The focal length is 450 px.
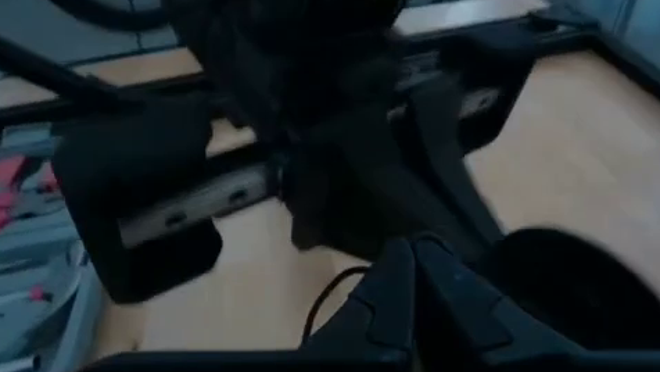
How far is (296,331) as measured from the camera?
28.8cm

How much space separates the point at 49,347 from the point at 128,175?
222 millimetres

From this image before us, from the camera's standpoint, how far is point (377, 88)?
159mm

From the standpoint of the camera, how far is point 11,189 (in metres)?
0.395

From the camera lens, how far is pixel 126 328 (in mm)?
306

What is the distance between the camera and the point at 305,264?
325 millimetres

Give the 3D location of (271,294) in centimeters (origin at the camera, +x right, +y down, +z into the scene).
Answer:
(-3.9, 7.3, 31.0)

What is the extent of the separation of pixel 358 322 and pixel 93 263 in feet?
0.306

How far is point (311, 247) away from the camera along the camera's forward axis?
16.7 cm

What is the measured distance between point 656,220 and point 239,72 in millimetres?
313

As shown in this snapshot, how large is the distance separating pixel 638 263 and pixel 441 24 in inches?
14.56

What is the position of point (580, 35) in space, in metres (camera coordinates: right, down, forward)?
(0.281, -0.169, 0.481)

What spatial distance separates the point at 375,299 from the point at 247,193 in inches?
3.43

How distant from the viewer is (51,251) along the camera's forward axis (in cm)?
33.7

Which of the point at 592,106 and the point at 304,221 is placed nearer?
the point at 304,221

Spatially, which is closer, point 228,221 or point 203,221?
point 203,221

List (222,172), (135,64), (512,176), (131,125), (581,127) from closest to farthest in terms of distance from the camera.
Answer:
(131,125) → (222,172) → (512,176) → (581,127) → (135,64)

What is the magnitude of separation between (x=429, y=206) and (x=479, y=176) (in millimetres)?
245

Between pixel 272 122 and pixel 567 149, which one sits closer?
pixel 272 122

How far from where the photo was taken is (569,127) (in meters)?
0.397

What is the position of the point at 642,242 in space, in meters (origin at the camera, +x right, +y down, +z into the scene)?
(0.220, 0.040, 0.298)

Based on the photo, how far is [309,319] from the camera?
28.8cm

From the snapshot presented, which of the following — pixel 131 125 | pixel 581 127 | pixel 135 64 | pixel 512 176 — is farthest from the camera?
pixel 135 64
